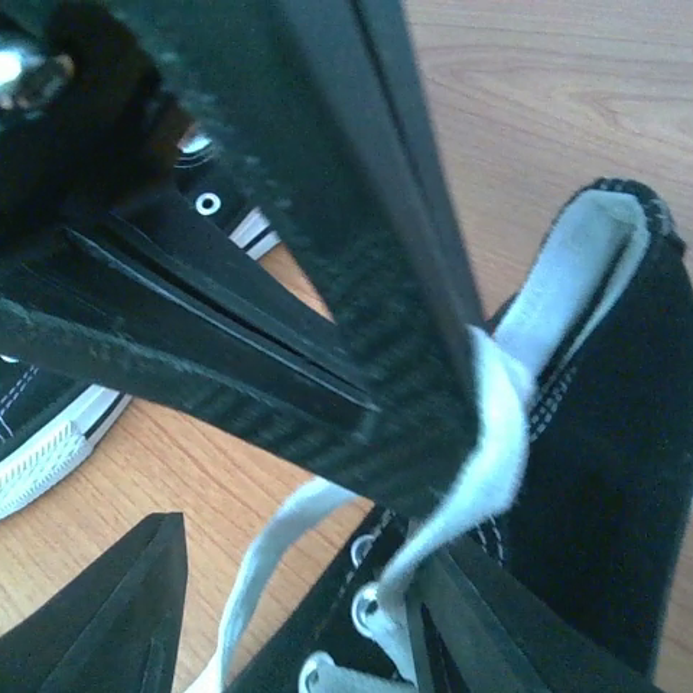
<question>Relative to the gripper, how far over to the left or right is the white sole at pixel (58,448)?
(a) right by 7.9 cm
(b) left by 7.9 cm</question>
<answer>(b)</answer>
<question>Is the TCP nearer the shoe at pixel (607,328) or the metal eyelet at pixel (308,667)?
(a) the metal eyelet
(b) the shoe</question>
<answer>(a)</answer>
<question>Distance from the jaw tips to the white sole at pixel (58,448) along the approach axis?
(a) 17.4 cm
(b) 8.2 cm</question>
<answer>(b)</answer>
